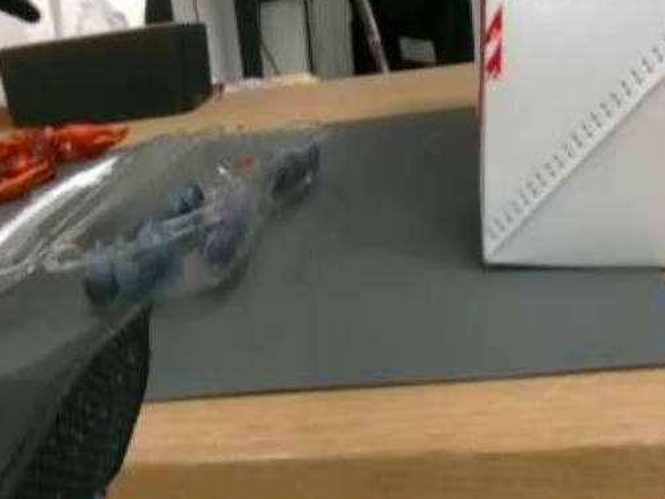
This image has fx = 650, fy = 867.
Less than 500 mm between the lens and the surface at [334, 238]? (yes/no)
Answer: Yes
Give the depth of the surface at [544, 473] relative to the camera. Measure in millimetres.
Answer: 200 mm
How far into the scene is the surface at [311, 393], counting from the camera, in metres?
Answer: 0.244 m
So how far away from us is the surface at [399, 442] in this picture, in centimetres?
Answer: 21.2 cm
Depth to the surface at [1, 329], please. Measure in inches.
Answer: 12.9 in
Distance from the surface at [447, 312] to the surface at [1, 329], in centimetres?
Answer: 22.1 cm
